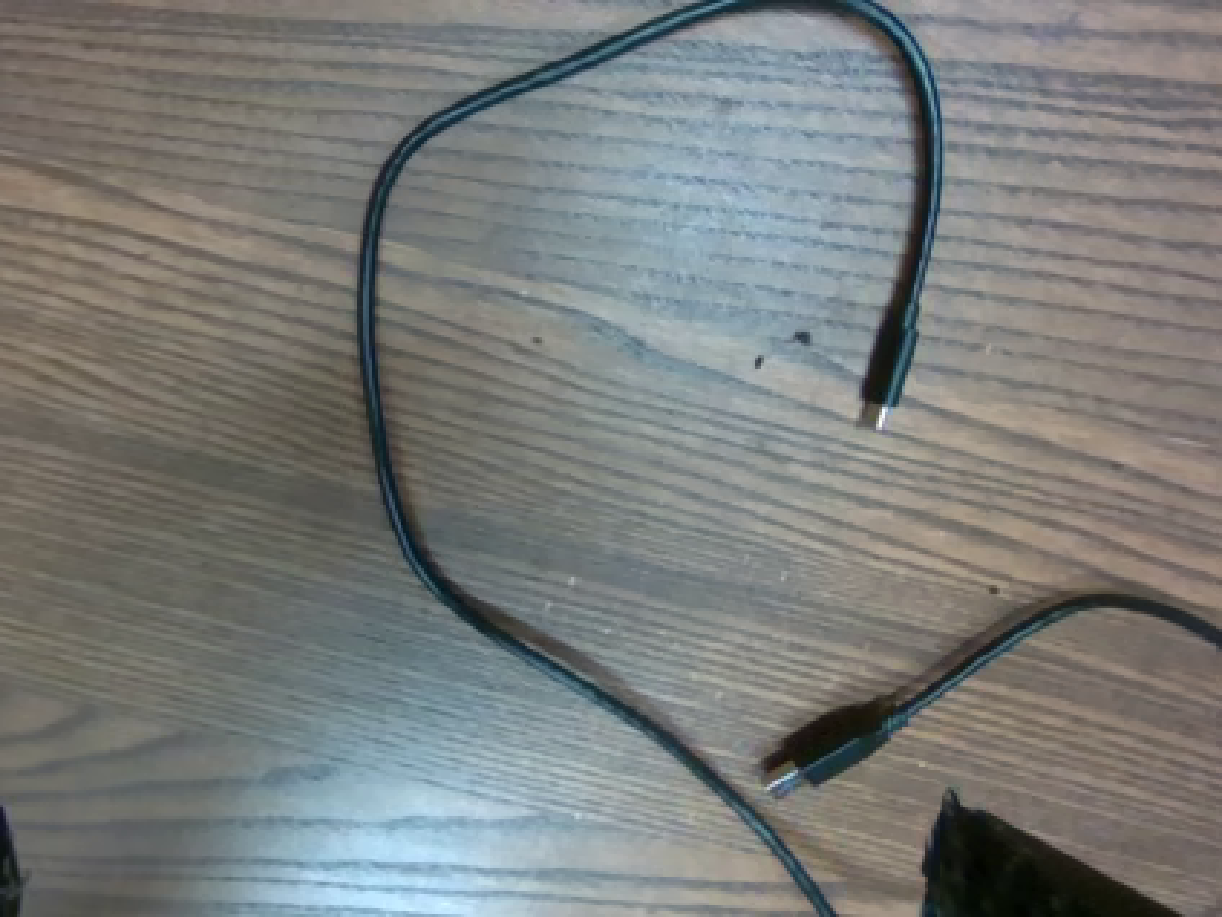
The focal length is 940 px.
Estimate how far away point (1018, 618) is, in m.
0.29
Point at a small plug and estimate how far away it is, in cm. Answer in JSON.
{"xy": [834, 745], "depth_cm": 29.6}
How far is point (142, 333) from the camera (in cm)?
27.8
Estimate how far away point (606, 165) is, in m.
0.26
